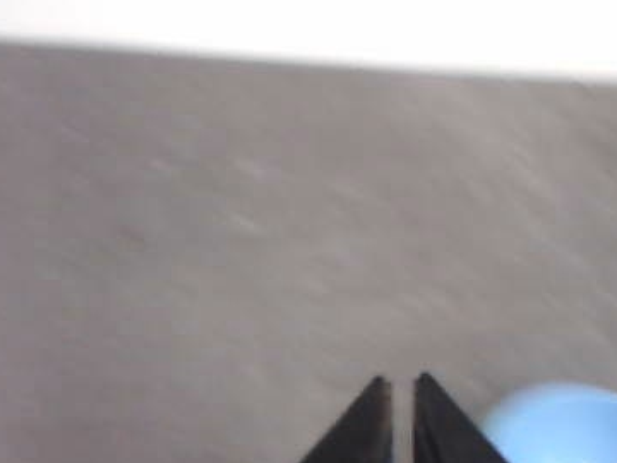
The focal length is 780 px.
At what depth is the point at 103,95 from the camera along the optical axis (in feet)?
2.288

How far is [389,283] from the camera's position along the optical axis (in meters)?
0.550

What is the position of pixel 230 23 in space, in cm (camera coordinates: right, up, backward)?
(-7.4, 20.1, -76.2)

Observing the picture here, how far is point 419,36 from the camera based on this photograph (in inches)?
31.83

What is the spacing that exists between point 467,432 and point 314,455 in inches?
0.78

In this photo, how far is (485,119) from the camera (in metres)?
0.772

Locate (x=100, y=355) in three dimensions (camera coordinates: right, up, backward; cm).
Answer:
(-11.8, -7.1, -46.7)

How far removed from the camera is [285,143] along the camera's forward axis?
679 mm

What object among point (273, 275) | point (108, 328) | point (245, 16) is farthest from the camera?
point (245, 16)

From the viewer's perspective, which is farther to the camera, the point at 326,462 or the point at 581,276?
the point at 581,276

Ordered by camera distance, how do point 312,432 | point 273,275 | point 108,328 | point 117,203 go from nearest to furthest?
point 312,432
point 108,328
point 273,275
point 117,203

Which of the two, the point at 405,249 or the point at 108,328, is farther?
the point at 405,249

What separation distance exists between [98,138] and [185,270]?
0.171 m

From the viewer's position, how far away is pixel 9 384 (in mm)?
443

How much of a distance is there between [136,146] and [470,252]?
0.279 metres

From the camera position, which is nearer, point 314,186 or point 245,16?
point 314,186

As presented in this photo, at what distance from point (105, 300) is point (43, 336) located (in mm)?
43

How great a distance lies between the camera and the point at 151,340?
480mm

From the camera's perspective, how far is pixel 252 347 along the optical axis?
0.487m

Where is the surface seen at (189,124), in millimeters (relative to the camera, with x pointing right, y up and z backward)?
(-101, 92, -679)

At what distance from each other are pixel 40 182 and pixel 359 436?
529 millimetres

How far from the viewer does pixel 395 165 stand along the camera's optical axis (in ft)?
2.223

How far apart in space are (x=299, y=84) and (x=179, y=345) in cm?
36.2
